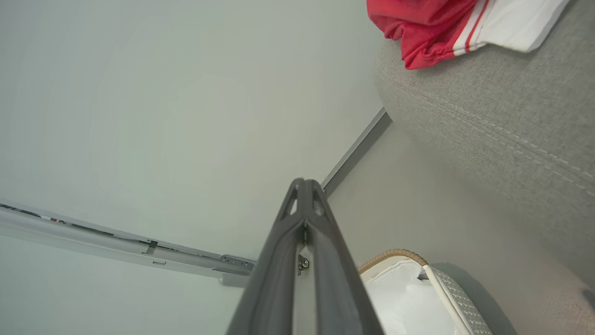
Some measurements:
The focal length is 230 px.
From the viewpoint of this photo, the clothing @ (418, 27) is 21 centimeters away.
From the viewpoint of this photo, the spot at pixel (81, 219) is 70 centimeters away.
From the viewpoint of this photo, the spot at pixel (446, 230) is 48 centimeters away.
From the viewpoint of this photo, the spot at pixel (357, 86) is 64 centimeters away.
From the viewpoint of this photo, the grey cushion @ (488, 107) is 18 centimeters away.
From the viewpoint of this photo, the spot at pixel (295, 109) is 65 centimeters away.
